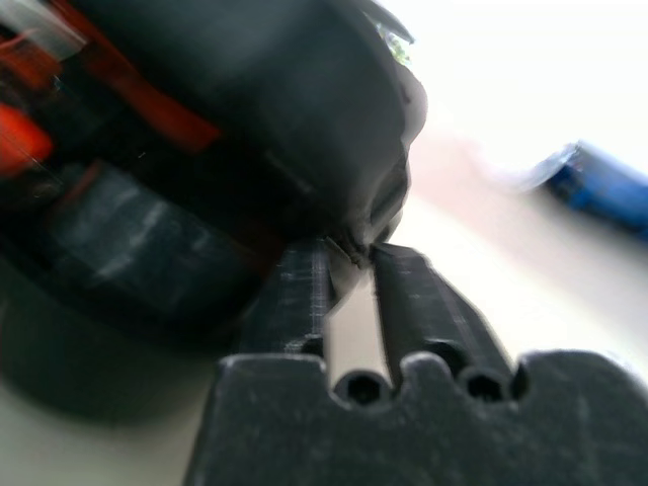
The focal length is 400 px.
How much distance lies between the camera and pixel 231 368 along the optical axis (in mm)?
61

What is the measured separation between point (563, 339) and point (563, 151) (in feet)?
0.678

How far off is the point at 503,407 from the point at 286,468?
0.100ft

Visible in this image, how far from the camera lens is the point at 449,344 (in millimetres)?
71

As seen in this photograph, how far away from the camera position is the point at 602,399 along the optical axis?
0.055 metres

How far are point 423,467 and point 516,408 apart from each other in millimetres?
17

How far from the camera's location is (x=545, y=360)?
0.206 ft

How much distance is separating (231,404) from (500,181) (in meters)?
0.384

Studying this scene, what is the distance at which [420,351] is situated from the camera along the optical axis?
0.070 m

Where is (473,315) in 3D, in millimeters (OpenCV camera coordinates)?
(29, 14, 74)

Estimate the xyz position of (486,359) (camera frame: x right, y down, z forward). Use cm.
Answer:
(2.9, 2.1, 7.0)

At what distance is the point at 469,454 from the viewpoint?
0.048m

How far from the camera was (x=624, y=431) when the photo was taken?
1.97 inches

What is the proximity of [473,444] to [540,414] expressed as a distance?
1.1 centimetres

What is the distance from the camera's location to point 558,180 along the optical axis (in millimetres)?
383

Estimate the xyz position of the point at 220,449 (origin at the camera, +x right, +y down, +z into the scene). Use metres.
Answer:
(-0.012, 0.025, 0.049)

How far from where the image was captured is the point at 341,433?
51 mm
